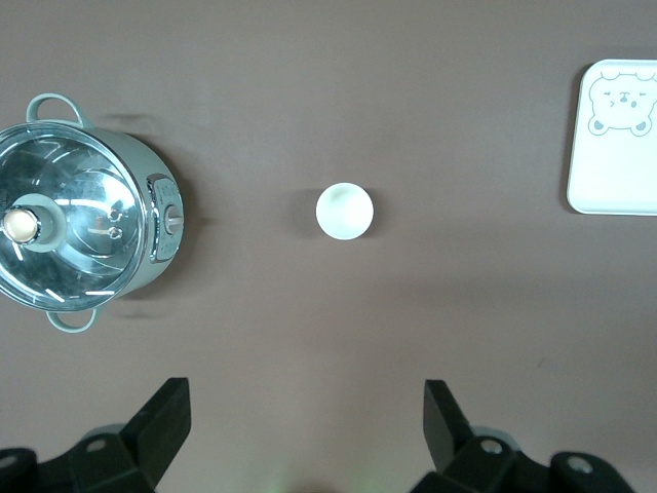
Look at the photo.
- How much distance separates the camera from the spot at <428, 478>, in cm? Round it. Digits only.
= 9
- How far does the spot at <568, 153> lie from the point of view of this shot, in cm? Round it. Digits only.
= 60
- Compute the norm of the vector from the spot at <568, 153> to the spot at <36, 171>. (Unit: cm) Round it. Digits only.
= 76
